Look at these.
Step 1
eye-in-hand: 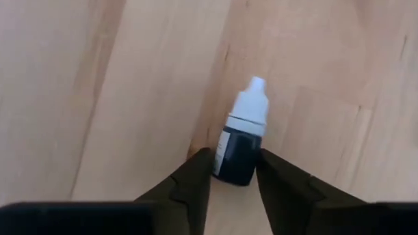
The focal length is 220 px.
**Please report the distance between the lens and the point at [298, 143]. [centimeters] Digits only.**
11.0

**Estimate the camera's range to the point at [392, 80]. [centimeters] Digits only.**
11.6

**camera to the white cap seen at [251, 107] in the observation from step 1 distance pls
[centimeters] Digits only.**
9.3

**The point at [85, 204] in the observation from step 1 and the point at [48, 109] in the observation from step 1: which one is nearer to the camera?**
point at [85, 204] in the observation from step 1

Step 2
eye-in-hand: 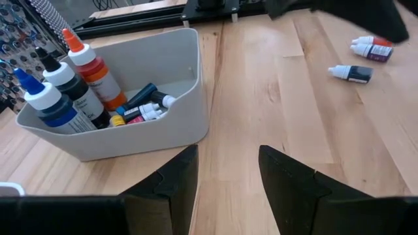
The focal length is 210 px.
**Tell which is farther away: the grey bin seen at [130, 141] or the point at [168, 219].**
grey bin seen at [130, 141]

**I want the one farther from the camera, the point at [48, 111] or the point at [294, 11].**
point at [294, 11]

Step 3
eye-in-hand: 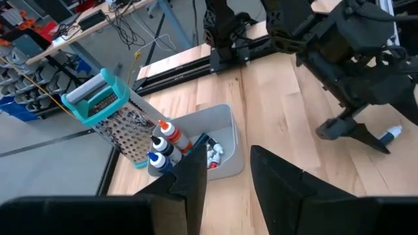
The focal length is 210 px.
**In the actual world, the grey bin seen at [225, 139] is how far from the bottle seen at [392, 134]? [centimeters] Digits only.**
30.9

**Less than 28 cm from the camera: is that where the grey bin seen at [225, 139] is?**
No

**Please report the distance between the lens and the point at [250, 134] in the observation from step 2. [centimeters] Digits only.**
25.0

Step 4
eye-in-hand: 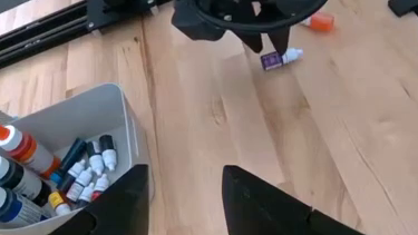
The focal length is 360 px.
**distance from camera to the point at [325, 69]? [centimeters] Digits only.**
45.0

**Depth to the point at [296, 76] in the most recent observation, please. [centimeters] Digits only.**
45.5

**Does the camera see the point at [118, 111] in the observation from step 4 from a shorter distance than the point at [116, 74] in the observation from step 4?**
Yes

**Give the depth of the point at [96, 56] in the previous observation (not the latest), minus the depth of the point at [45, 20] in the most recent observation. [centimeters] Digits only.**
305.0

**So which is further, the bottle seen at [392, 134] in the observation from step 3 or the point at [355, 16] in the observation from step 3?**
bottle seen at [392, 134] in the observation from step 3

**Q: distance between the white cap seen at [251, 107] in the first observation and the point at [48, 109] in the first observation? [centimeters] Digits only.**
8.4

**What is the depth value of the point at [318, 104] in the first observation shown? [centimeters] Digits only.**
11.0

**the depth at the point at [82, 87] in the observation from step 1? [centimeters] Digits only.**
9.4

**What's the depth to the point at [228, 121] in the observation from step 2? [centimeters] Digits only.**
27.0

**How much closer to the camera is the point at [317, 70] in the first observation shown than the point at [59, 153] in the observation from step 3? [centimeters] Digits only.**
231.1

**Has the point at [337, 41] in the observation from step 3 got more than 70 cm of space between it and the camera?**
No

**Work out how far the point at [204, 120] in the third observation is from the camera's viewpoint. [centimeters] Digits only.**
49.4

